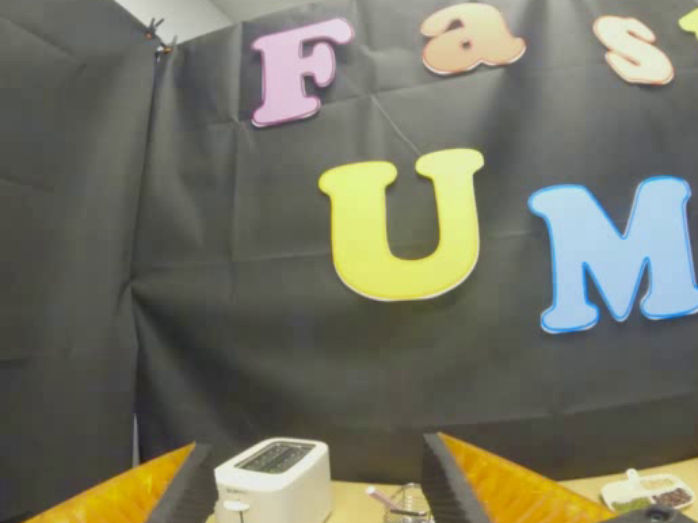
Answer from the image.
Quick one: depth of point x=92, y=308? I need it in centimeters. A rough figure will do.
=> Its depth is about 86 cm.
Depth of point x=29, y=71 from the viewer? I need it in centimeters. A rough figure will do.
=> Estimated at 74 cm.
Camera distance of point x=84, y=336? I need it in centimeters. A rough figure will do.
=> 82 cm or so.
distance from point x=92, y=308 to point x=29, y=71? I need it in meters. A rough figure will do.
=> 0.69 m or so.
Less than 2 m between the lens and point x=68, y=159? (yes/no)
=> Yes
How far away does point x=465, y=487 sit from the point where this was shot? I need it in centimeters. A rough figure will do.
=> Depth: 11 cm.
